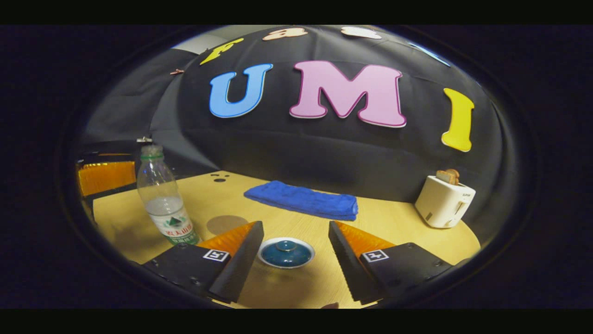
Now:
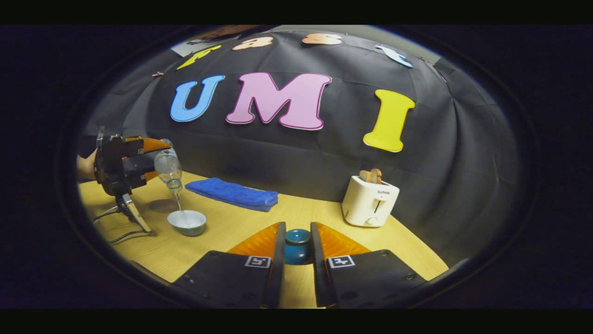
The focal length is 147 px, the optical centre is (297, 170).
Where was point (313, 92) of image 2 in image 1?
[388, 85]
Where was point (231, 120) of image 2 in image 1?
[297, 114]
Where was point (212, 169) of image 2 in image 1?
[269, 170]
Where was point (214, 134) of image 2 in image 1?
[276, 131]
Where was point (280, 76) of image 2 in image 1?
[345, 66]
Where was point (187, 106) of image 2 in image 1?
[231, 100]
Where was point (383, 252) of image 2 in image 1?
on the gripper
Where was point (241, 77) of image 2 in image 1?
[296, 65]
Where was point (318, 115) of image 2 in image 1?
[400, 111]
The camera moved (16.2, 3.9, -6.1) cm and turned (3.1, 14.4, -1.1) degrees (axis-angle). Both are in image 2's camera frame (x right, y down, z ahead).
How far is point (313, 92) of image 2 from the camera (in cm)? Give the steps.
In image 1: (388, 85)
Lens distortion: too large to triangulate
Depth ~ 52.6 cm
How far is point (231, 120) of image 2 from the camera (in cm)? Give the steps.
In image 1: (297, 114)
Lens distortion: too large to triangulate
Depth ~ 56.4 cm
